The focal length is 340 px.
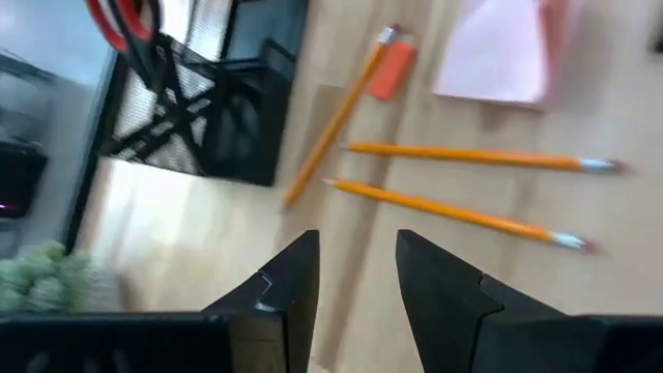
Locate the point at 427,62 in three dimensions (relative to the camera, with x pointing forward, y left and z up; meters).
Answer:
(0.257, -0.072, 0.097)

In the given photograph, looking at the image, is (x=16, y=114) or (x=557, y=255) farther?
(x=16, y=114)

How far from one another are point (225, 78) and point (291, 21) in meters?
0.085

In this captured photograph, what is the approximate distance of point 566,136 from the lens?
0.683 feet

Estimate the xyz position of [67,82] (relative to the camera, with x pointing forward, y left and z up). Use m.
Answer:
(2.422, 1.941, 0.782)

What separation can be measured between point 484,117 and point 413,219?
8.6 centimetres

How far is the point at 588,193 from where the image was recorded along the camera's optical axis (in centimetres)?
19.9

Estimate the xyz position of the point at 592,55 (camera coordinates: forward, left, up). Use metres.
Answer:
(0.208, -0.162, 0.084)

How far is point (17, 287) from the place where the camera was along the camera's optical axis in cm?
29.4

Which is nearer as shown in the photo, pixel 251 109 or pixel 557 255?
pixel 557 255

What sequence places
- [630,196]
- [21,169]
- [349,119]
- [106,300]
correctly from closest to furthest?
1. [630,196]
2. [349,119]
3. [106,300]
4. [21,169]

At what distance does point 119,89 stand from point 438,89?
427mm

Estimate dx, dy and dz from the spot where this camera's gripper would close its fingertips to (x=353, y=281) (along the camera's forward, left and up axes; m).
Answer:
(0.152, -0.005, -0.052)

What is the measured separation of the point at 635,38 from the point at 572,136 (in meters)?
0.066

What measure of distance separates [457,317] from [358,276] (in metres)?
0.198

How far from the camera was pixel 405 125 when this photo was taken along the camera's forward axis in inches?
10.16

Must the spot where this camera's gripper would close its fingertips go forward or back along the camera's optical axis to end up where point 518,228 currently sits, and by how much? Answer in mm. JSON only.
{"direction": "forward", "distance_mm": 102}

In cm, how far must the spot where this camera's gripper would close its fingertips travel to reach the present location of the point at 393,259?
14.7

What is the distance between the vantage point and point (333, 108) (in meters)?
0.291

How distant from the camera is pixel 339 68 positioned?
0.294 meters

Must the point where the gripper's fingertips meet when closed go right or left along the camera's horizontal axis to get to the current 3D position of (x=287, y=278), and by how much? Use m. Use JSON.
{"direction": "left", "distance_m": 0.020}

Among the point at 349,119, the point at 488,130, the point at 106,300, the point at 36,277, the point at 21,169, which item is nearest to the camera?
the point at 488,130

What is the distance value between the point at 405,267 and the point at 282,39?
0.295m

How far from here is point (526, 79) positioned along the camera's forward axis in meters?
0.221

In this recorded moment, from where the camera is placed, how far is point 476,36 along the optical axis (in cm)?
24.0

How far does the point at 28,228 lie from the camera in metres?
2.387

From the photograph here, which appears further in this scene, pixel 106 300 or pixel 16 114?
pixel 16 114
